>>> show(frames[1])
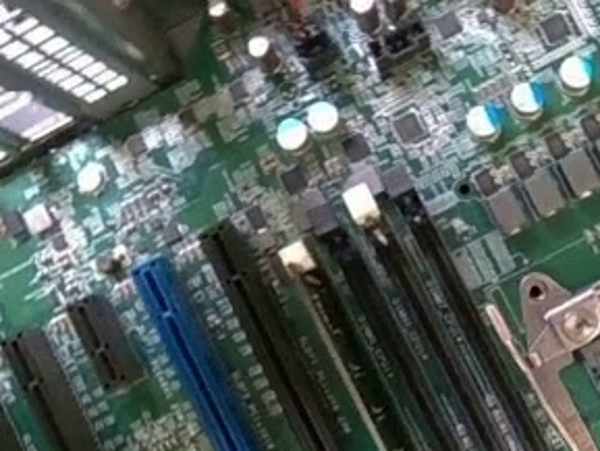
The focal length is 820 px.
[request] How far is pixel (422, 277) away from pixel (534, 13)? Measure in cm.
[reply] 7.5
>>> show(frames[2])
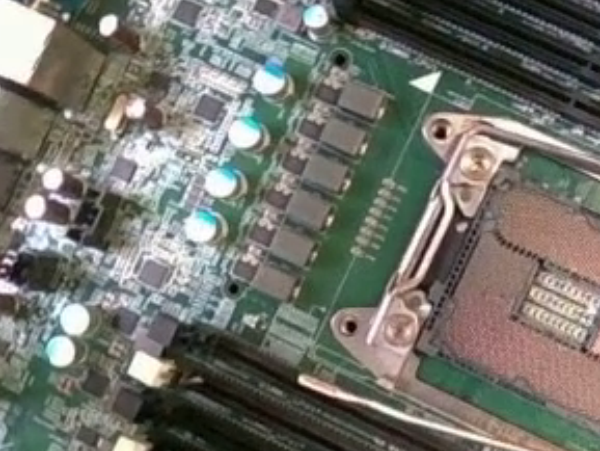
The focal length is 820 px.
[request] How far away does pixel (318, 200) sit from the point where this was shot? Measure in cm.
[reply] 21.0
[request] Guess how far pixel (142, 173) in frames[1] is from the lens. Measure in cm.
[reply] 23.2
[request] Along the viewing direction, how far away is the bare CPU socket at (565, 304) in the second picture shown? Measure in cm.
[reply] 20.0
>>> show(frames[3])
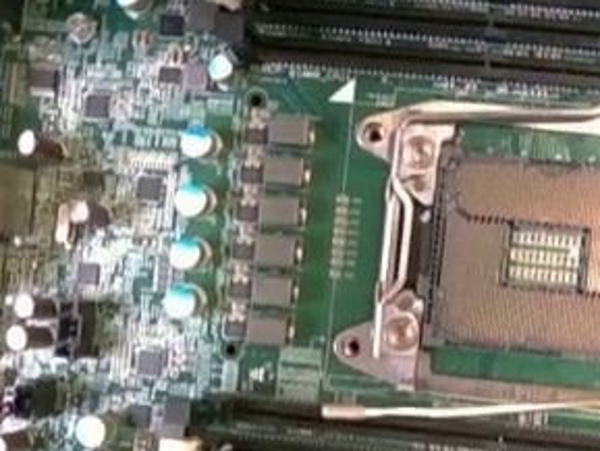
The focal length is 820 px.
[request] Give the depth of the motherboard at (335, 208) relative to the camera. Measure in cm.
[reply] 21.6
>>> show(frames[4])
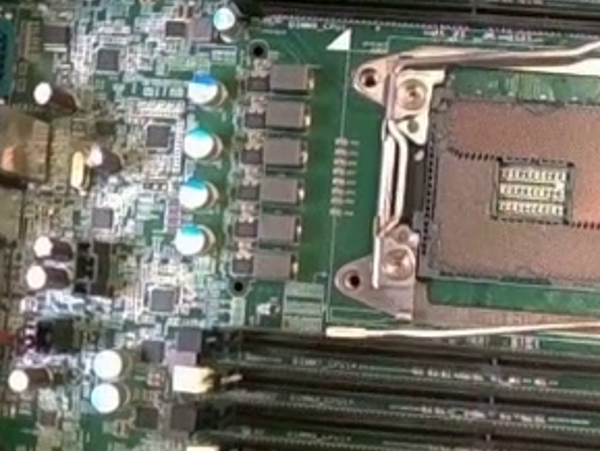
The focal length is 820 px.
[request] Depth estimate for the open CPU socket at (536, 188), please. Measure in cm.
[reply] 21.9
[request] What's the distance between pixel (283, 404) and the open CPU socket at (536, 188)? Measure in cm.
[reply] 9.1
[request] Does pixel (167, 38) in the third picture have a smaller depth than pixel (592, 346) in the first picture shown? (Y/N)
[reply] N
